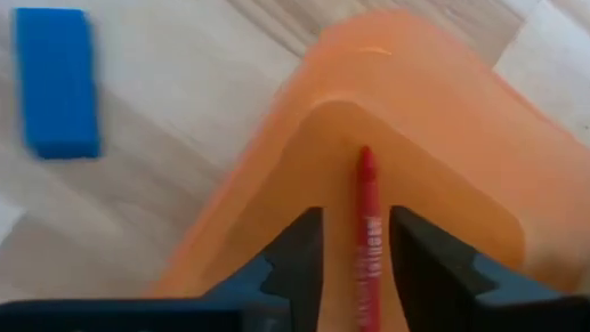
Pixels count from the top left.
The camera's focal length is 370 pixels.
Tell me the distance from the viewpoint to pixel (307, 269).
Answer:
About 7.3 cm.
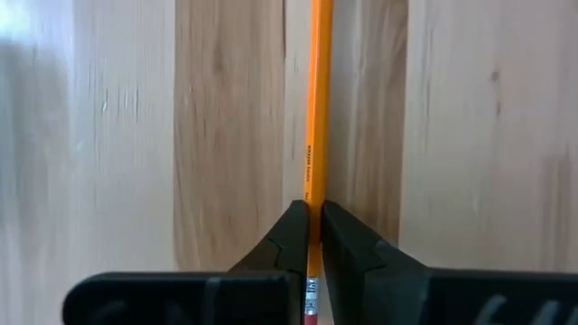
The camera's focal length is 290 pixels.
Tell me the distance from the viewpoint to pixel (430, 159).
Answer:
About 9.3 cm.
